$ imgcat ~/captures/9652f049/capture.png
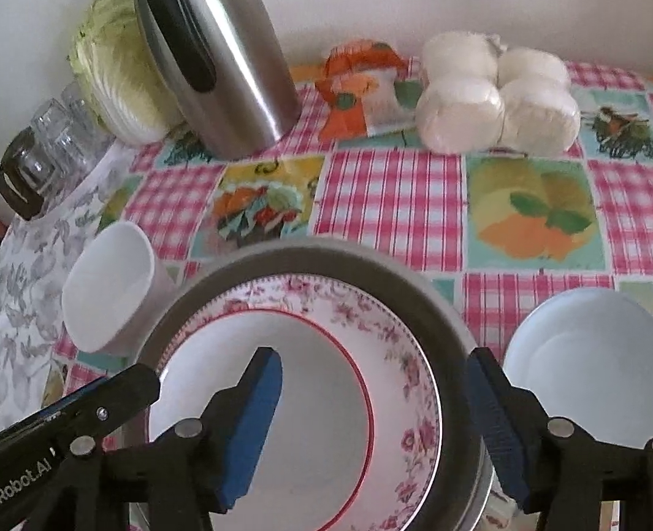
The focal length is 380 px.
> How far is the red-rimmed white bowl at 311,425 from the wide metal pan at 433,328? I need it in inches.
3.8 inches
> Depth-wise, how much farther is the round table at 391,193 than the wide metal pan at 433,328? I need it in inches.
4.7 inches
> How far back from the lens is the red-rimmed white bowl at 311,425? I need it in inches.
8.5 inches
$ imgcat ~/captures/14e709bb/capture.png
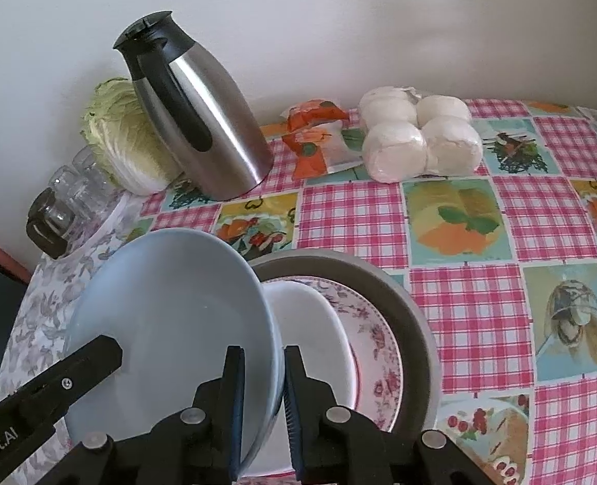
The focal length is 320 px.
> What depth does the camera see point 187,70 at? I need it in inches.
12.1 inches
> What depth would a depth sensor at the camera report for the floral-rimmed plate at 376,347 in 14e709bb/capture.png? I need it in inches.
9.1 inches
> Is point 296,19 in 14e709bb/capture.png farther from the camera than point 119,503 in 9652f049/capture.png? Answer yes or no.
yes
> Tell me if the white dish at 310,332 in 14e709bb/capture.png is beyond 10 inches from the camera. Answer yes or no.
no
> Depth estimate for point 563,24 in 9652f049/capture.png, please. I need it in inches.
13.2 inches
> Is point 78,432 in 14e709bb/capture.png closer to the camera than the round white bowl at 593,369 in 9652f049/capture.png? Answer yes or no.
yes
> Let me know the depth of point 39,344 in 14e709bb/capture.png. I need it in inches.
15.9 inches
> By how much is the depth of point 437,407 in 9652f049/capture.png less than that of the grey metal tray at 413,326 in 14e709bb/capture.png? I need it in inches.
1.6 inches
